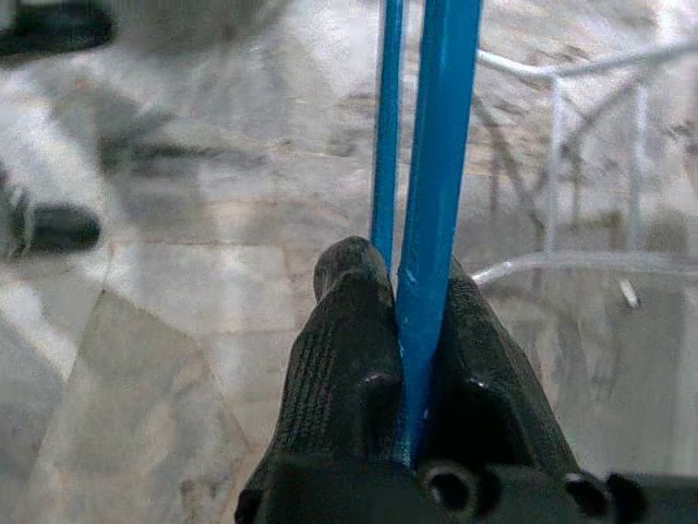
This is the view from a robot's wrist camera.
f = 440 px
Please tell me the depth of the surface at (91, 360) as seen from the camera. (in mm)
It's 660 mm away.
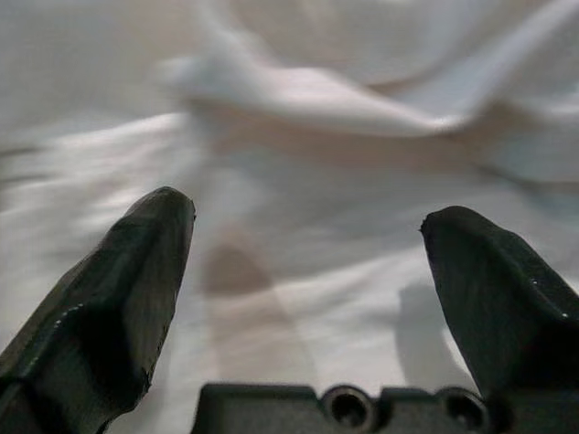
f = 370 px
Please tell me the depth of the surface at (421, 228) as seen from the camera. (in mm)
It's 105 mm away.
